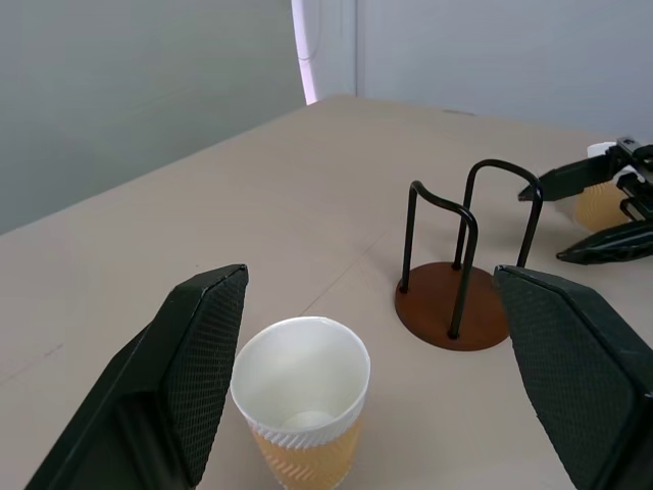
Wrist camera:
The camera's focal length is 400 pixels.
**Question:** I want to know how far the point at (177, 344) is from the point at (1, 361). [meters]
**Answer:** about 0.388 m

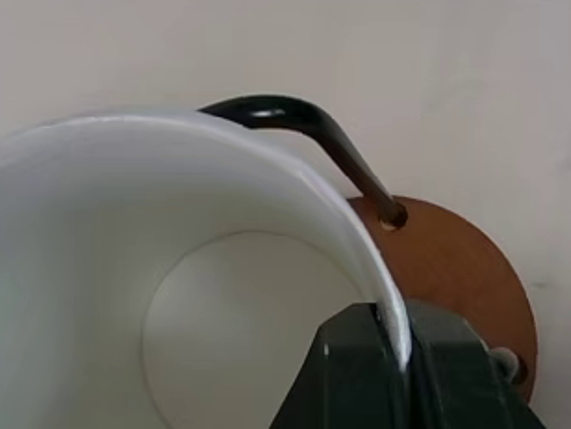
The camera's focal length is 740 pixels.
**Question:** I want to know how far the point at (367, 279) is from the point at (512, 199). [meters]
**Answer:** about 0.179 m

